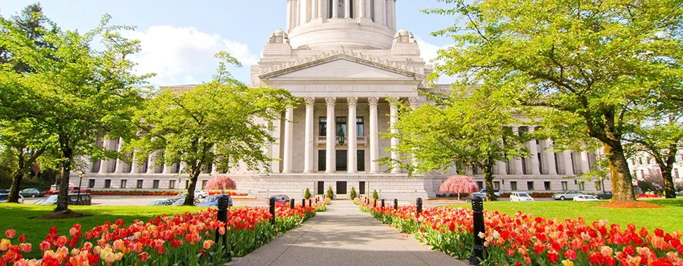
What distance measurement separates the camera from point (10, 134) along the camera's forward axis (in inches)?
659

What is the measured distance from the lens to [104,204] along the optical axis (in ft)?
113

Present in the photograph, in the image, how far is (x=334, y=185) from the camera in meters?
43.8

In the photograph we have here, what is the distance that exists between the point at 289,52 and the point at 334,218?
4383 centimetres

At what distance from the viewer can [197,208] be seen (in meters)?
21.4

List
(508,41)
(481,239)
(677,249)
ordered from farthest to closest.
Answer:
(508,41), (481,239), (677,249)

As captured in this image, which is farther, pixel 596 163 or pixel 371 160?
pixel 371 160

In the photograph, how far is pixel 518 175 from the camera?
181 feet

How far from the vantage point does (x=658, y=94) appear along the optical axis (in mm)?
13859

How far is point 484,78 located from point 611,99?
16.6 feet

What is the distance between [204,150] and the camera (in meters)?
23.0

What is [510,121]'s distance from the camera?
21.3 meters

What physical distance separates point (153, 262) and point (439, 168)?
23763 millimetres

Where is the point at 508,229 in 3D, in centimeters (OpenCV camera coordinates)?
(358, 206, 789)

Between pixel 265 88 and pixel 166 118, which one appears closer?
pixel 166 118

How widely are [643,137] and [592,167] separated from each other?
5951mm

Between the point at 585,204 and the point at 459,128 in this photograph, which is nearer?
the point at 585,204

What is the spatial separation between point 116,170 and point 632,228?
209 ft

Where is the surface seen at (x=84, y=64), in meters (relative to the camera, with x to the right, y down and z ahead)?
(-11.21, -2.97, 16.09)

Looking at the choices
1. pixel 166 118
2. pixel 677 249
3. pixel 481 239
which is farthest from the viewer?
pixel 166 118

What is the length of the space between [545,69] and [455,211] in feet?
26.3

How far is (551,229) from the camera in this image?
22.8 feet

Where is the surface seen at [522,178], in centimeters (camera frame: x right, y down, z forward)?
(2703, 677, 5506)
